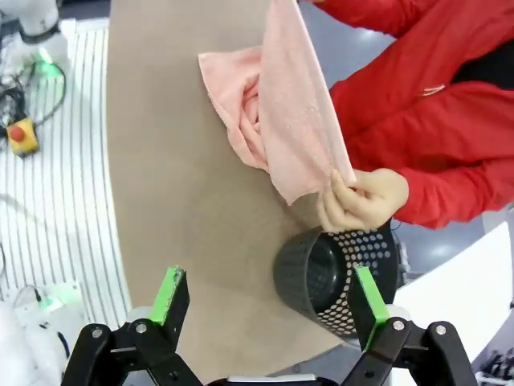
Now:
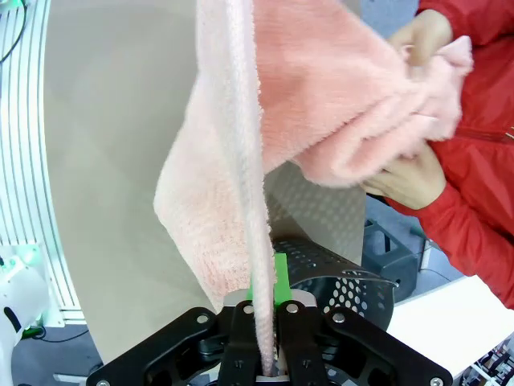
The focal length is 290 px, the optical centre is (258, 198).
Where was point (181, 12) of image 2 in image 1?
[207, 84]
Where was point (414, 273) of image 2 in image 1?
hidden
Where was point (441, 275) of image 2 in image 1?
hidden
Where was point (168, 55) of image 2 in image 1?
[203, 112]
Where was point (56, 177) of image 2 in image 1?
[120, 199]
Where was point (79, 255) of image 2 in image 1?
[138, 267]
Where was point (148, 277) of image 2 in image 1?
[202, 280]
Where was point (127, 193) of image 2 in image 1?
[182, 209]
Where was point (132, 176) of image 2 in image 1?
[186, 196]
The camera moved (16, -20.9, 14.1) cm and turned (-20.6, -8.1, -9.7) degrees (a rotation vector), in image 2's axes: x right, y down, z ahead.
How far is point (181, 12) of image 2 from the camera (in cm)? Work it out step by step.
Match in image 1: (207, 84)
Lens distortion: too large to triangulate
Depth: about 40.7 cm
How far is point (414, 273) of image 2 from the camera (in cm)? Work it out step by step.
Match in image 1: hidden, so can't triangulate
Depth: about 128.6 cm
